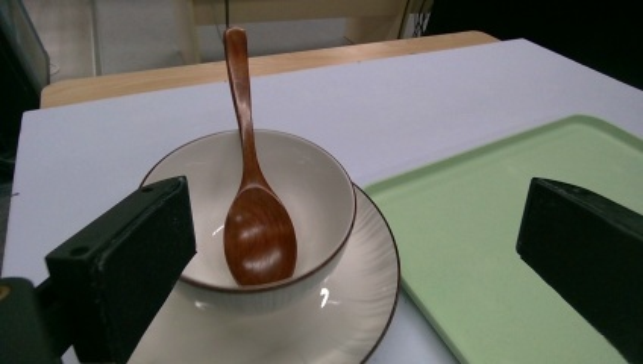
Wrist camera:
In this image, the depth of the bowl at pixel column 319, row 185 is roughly 0.209 metres.
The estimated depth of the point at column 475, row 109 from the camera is 0.419 metres.
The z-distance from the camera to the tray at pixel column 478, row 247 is 0.259 metres.
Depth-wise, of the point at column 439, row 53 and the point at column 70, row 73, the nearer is the point at column 439, row 53.
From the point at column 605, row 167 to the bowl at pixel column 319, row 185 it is 0.342 metres.
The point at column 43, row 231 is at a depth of 0.235 metres.
